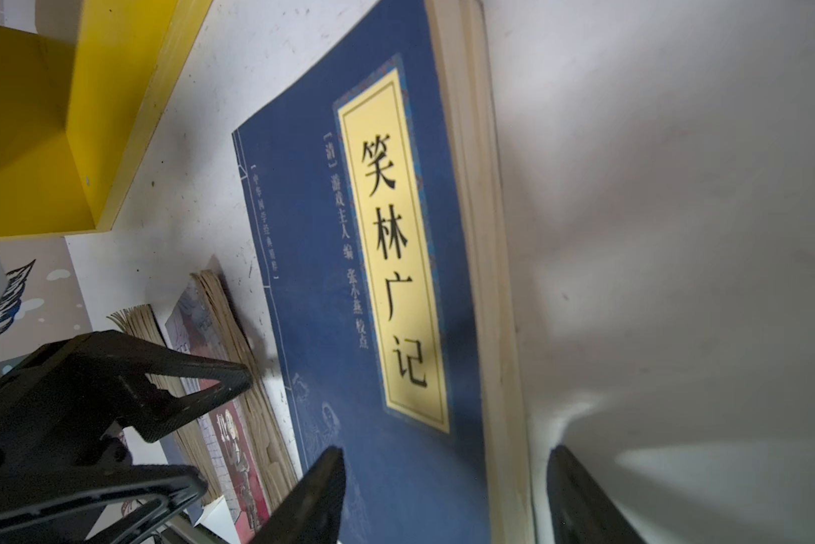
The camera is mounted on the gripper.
| fingertip-to-shelved navy book near [343, 153] distance | 9 centimetres |
